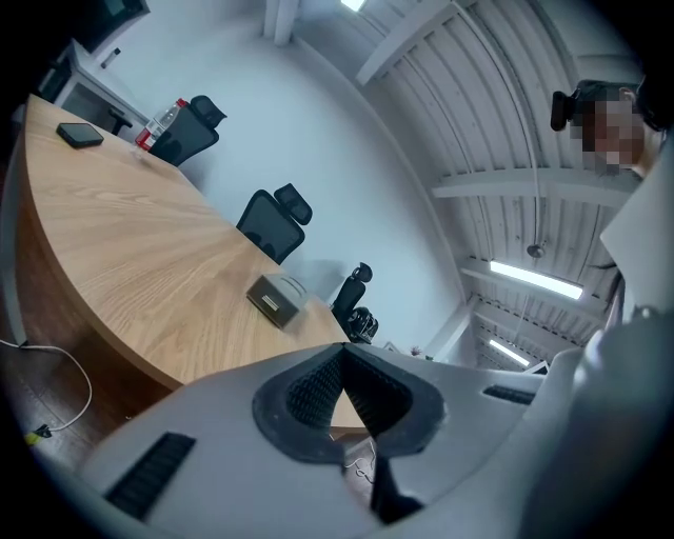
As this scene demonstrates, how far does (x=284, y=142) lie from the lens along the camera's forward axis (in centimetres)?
132.0

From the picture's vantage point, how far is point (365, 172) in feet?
5.557

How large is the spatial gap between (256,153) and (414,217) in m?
2.115

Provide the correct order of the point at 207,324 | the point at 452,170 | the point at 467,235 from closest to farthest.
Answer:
the point at 207,324 → the point at 452,170 → the point at 467,235

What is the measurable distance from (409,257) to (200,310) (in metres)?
2.431

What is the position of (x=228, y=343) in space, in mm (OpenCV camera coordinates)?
(-160, 111, 191)

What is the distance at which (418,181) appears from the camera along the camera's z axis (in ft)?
6.099

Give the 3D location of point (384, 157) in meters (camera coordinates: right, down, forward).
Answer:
(0.582, -1.379, 1.711)

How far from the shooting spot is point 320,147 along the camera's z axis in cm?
145.2

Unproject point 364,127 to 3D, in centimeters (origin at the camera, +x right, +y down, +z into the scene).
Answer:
(31.7, -166.8, 152.0)

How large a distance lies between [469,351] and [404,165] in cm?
618.3

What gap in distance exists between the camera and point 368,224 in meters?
1.885

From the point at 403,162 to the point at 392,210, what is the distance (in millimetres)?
672

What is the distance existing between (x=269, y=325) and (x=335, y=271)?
1569mm

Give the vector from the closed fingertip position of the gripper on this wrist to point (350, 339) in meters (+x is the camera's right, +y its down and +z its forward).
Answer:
(0.109, 0.660, 1.378)

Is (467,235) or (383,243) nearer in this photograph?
(383,243)

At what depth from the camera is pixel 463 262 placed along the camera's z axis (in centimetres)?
268.2

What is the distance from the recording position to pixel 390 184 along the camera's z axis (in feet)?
6.035

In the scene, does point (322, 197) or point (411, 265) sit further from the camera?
point (411, 265)

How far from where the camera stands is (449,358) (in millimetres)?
3616

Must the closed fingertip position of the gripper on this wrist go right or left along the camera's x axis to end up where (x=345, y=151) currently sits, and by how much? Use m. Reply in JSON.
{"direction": "right", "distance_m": 0.078}

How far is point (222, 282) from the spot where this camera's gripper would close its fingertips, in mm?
321

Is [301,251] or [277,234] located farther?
[301,251]

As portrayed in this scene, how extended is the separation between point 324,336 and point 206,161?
72.92 inches

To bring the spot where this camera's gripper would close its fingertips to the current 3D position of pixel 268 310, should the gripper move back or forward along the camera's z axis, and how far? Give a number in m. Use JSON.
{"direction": "forward", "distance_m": 0.224}

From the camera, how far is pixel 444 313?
3116 mm

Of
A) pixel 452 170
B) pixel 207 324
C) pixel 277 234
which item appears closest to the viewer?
pixel 207 324
